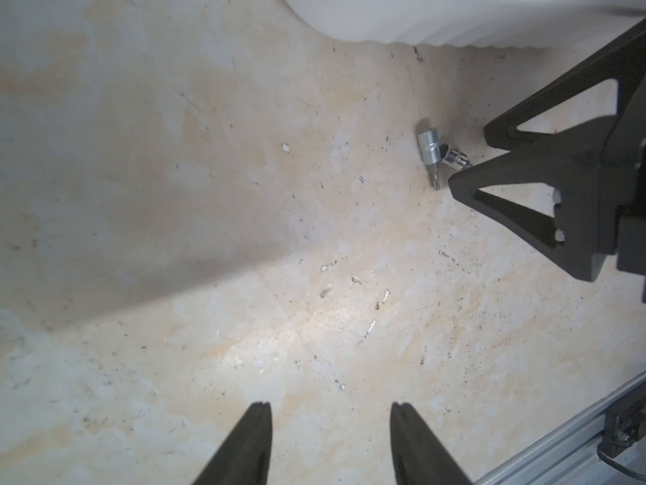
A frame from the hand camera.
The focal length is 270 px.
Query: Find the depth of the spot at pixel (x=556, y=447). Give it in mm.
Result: 290
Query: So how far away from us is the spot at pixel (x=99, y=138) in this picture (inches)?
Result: 4.4
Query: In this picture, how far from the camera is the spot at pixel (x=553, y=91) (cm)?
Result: 13.5
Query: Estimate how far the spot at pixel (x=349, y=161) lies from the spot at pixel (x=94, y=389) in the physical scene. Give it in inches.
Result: 6.6
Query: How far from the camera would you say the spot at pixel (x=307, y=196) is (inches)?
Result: 5.8
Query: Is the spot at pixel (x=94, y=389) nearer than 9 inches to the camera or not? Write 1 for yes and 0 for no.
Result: 1
